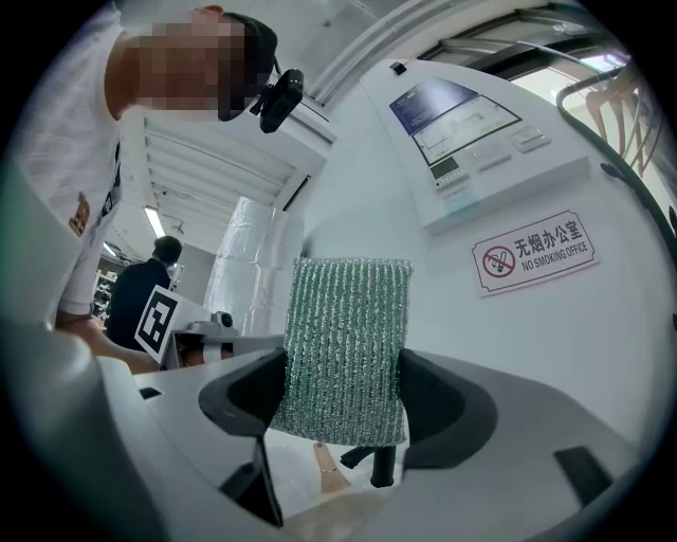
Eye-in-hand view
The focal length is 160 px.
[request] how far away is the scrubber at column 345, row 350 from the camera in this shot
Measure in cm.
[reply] 8.5
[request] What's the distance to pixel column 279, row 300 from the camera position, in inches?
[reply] 25.2
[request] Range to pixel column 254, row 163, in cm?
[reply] 139.0
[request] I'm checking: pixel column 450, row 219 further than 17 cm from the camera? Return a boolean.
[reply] true
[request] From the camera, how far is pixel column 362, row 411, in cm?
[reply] 7.6
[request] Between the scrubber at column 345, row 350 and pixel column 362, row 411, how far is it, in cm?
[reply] 4.0
